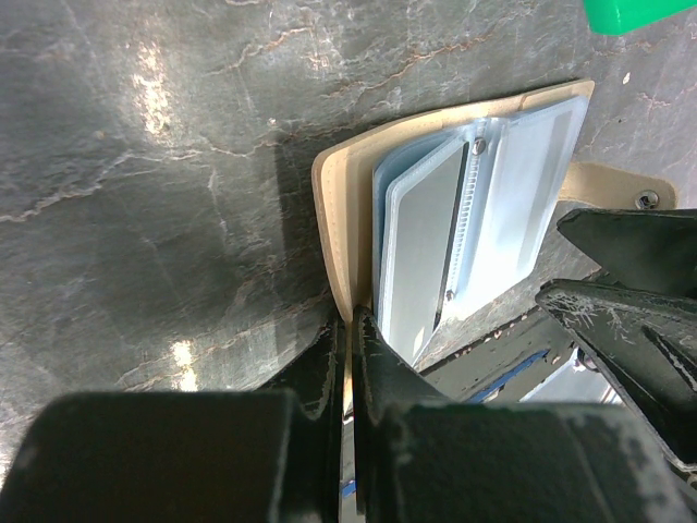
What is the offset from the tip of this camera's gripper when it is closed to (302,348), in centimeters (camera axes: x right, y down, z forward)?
(-1.7, 1.1, 0.4)

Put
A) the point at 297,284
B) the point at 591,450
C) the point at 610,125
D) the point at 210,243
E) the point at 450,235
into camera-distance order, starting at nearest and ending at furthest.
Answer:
the point at 591,450
the point at 210,243
the point at 297,284
the point at 450,235
the point at 610,125

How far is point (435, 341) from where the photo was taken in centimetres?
22.2

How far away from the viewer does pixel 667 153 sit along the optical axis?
333mm

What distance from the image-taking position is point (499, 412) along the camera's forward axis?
0.033m

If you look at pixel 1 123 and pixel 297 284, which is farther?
pixel 297 284

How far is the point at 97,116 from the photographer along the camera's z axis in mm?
80

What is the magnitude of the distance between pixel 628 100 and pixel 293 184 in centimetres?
22.0

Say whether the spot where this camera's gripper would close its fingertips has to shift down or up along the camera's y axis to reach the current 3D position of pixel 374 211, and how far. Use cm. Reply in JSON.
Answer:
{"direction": "up", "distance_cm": 3.3}

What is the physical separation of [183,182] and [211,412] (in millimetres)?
76

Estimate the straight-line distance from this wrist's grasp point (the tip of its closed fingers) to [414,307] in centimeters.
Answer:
2.4

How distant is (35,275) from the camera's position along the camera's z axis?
0.283ft

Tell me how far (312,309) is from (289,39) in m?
0.084

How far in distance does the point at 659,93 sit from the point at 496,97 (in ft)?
0.584

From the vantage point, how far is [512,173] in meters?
0.167

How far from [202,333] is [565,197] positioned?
194mm

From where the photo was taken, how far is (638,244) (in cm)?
19.0

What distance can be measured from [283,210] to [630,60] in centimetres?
20.5

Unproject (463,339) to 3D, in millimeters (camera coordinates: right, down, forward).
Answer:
(62, 44, 244)

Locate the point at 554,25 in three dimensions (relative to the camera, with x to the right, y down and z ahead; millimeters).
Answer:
(75, -89, 159)

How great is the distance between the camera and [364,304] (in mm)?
138

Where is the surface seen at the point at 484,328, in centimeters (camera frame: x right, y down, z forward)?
(7.8, 4.0, 25.7)

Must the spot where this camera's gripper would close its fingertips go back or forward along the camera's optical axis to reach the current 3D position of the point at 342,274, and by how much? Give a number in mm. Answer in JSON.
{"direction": "back", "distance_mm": 27}

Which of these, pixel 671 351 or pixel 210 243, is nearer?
pixel 210 243

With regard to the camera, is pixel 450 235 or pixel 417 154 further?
pixel 450 235

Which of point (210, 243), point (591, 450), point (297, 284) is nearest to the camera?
point (591, 450)

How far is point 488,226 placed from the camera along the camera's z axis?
0.574ft
